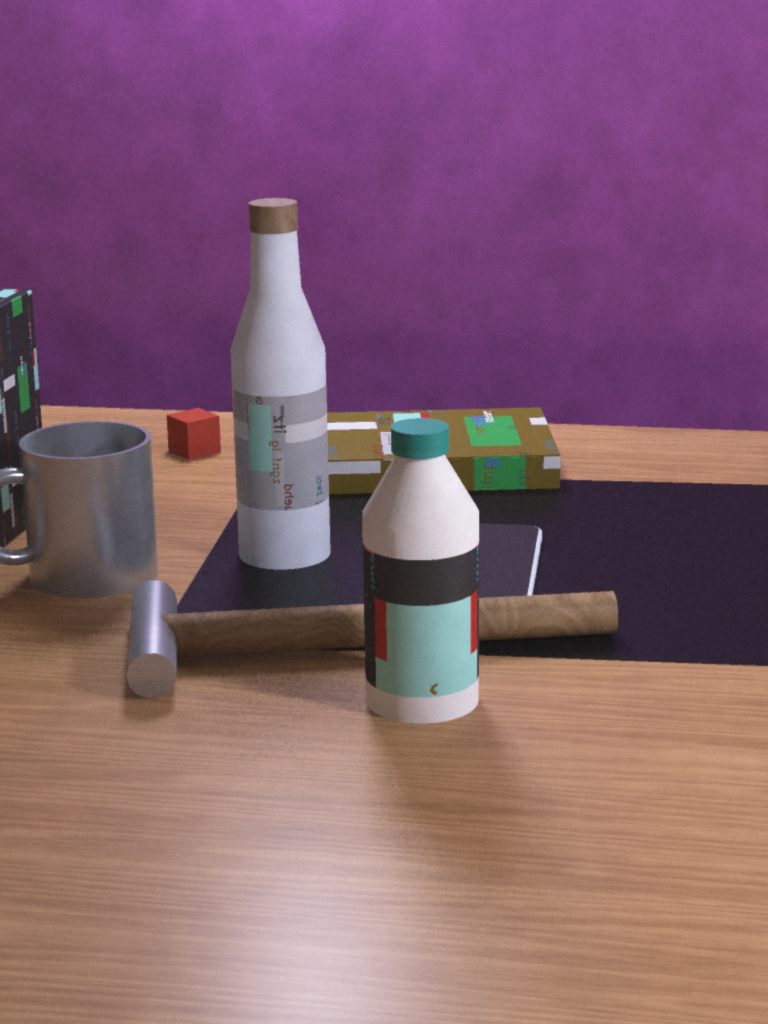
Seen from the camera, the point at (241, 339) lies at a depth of 3.8 ft.
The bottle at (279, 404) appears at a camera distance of 3.8 ft.
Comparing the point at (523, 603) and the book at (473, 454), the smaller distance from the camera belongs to the point at (523, 603).
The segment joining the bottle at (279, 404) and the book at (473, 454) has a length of 0.7 ft.
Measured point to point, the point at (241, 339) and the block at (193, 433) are 0.9 ft apart.
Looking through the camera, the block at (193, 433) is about 4.7 ft away.
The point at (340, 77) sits 5.4 ft from the camera.
